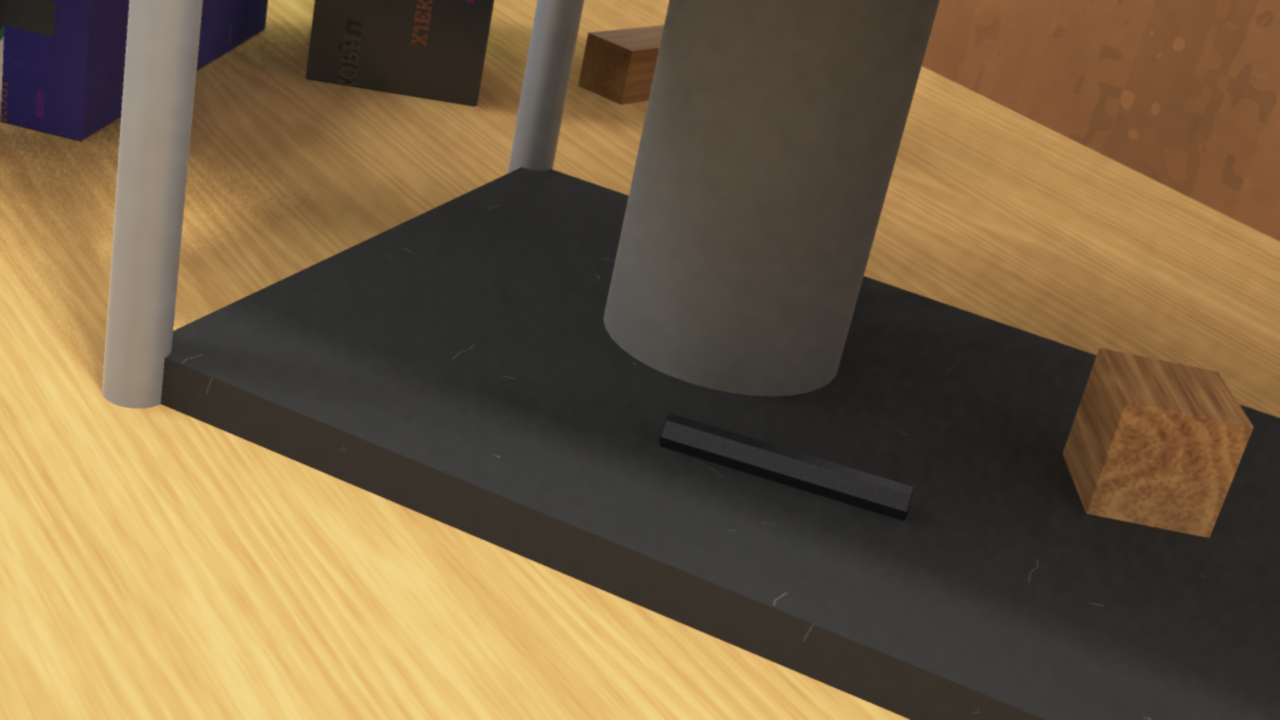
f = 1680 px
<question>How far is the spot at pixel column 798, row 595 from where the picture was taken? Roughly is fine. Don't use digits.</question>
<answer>Fifteen inches.</answer>
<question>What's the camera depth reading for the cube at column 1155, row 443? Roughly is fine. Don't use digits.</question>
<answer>Seventeen inches.</answer>
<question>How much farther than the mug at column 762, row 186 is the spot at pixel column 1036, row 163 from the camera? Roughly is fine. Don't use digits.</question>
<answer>Fourteen inches.</answer>
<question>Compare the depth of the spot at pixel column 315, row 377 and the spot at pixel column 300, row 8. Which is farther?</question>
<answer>The spot at pixel column 300, row 8.</answer>
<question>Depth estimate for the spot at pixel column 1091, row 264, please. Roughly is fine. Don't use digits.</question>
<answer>Twenty-six inches.</answer>
